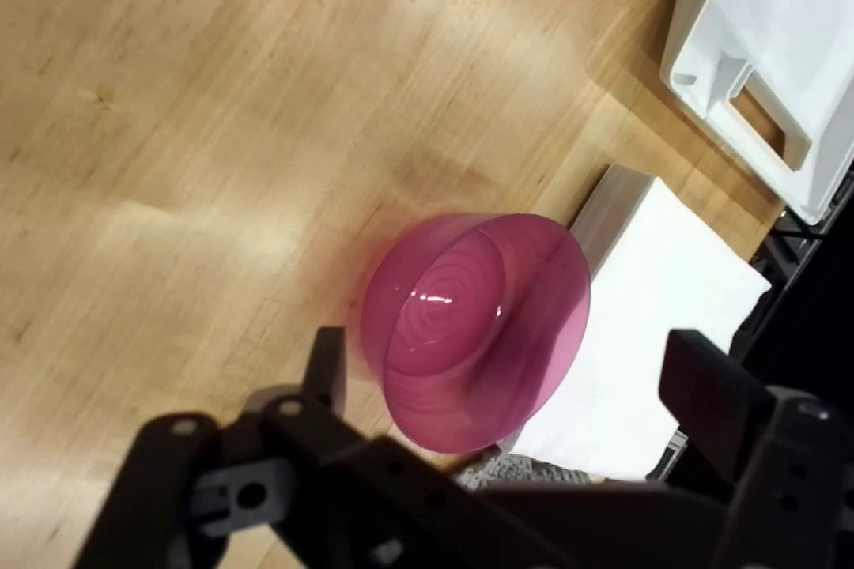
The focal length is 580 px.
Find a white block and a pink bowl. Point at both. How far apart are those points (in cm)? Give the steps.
White block: at (652, 317), depth ≈ 34.9 cm
Pink bowl: at (478, 332), depth ≈ 32.9 cm
Offset in the image plane ≈ 10.8 cm
Depth offset = 34.9 − 32.9 = 2.0 cm
Straight-line distance = √(offset in the image plane² + depth offset²) = √(10.8² + 2.0²) = 11.0 cm
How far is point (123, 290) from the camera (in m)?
0.220
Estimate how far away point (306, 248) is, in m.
0.253
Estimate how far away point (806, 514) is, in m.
0.080
